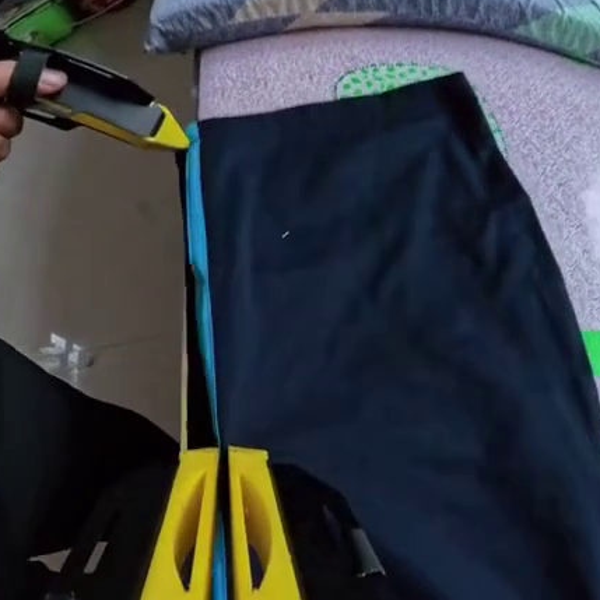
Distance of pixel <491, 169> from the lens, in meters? 0.312
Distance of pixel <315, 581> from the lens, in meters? 0.064
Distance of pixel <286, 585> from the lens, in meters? 0.062
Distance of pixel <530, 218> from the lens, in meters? 0.286
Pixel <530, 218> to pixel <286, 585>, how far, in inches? 12.2
